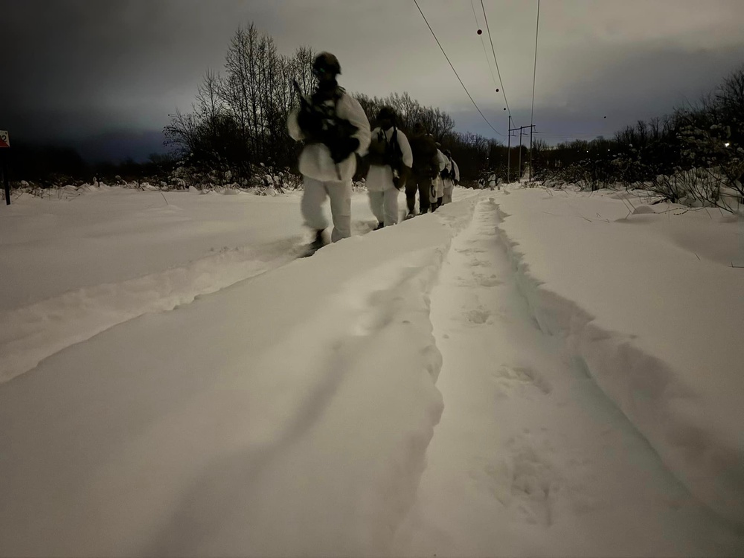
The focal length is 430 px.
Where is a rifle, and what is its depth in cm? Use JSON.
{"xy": [310, 108], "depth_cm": 364.7}
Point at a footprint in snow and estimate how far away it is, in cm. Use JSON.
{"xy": [521, 379], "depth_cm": 180.0}
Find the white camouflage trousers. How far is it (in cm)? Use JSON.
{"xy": [336, 206], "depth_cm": 391.4}
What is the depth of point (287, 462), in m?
1.322
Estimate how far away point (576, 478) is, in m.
1.403
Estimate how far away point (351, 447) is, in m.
1.366
